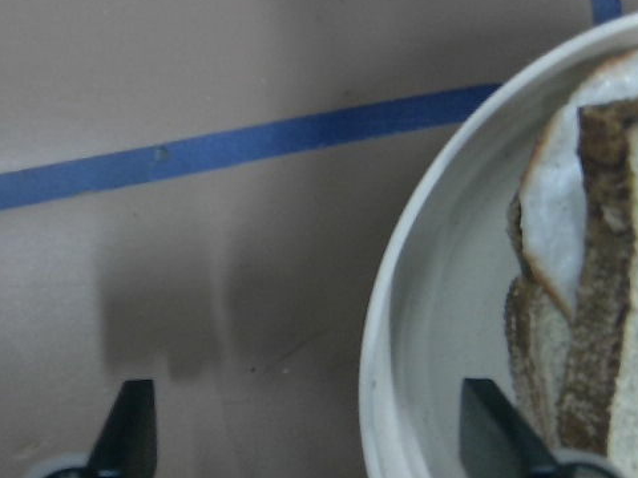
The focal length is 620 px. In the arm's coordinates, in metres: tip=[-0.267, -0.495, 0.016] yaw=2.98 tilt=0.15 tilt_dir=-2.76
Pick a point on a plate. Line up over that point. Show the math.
Plate: at (433, 324)
Where the gripper would land: (290, 378)
Error right in the image ≈ 0.042 m
Error up in the image ≈ 0.014 m
Image right, in the arm's axes = (cos(yaw), sin(yaw)) = (cos(2.98), sin(2.98)) = (-0.987, 0.161)
Image up, in the arm's axes = (-sin(yaw), cos(yaw)) = (-0.161, -0.987)
Move = error right * image right + error up * image up = 0.042 * (-0.987, 0.161) + 0.014 * (-0.161, -0.987) = (-0.044, -0.007) m
Goal = tip + move = (-0.267, -0.495) + (-0.044, -0.007) = (-0.311, -0.502) m
Length of the move = sqrt((-0.044)^2 + (-0.007)^2) = 0.045 m
Already lined up (within 0.02 m)? 0.045 >= 0.02, so no
